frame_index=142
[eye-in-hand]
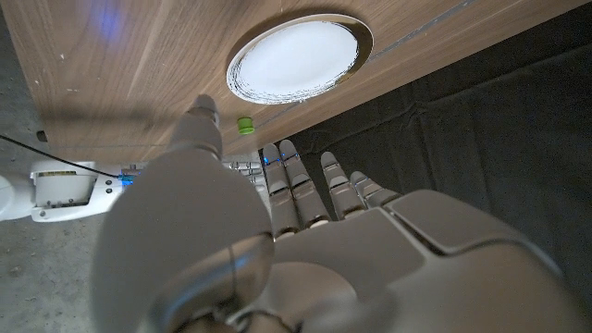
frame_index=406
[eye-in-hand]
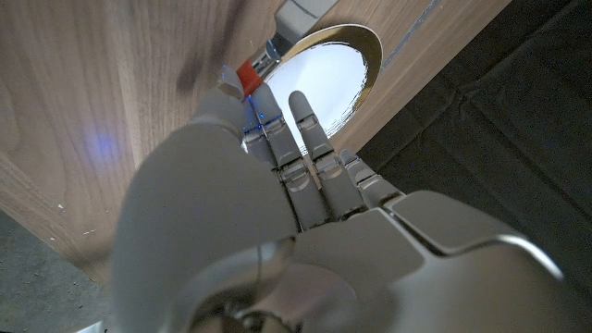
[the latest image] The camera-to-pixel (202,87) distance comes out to 20.4 cm.
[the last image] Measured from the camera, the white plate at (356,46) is 26.2 cm away.
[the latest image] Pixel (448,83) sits 49.0 cm from the camera.
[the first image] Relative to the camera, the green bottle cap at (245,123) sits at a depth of 58.3 cm.
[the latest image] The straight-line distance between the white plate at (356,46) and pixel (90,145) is 30.7 cm.
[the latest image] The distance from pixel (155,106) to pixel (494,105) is 61.6 cm.
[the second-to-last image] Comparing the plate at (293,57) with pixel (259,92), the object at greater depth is pixel (259,92).
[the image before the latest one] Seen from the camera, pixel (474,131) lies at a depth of 51.4 cm.
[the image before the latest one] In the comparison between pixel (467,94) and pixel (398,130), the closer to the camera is pixel (467,94).
